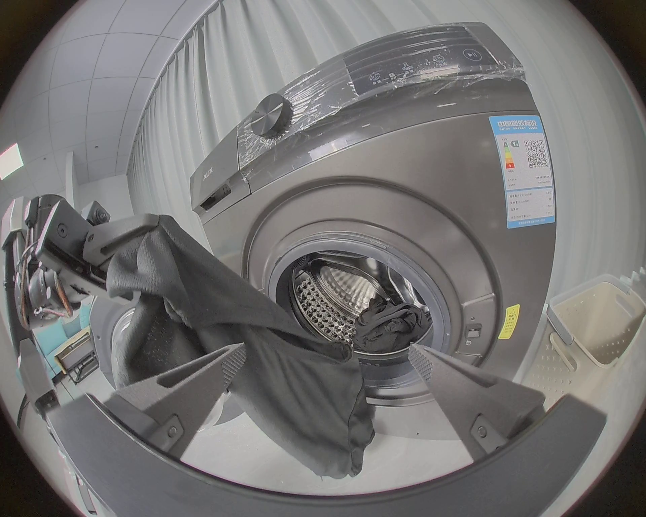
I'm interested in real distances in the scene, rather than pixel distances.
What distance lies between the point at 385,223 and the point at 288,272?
0.201m

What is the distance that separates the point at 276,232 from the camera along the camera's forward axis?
270 mm

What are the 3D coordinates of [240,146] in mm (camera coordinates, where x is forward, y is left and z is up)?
(223, 128, 170)

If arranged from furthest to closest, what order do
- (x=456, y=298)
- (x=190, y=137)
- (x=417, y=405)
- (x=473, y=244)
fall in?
(x=190, y=137) > (x=417, y=405) > (x=456, y=298) > (x=473, y=244)

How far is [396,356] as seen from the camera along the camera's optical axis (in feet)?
1.076

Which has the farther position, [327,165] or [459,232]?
[327,165]

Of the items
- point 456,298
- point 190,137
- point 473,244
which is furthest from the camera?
point 190,137

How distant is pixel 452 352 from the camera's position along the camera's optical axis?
7.89 inches

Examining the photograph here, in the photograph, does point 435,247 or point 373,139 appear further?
point 435,247

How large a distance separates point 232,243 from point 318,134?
25.6 centimetres

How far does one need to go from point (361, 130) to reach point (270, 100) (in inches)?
5.05

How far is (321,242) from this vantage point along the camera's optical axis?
231 millimetres

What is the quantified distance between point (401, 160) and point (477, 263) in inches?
5.39

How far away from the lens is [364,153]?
0.532 feet

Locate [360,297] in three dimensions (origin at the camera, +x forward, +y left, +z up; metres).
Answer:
(0.559, -0.119, -0.130)

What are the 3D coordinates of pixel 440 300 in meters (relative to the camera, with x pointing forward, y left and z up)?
(0.186, -0.143, -0.052)

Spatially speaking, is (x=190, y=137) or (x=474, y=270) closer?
(x=474, y=270)

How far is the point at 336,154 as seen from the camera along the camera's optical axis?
0.570ft

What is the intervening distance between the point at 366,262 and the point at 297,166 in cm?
40.5

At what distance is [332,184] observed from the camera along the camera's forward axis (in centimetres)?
19.5

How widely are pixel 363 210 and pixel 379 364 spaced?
0.333 metres

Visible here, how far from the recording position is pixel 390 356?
0.341 metres

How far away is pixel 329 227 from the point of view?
22.4 cm
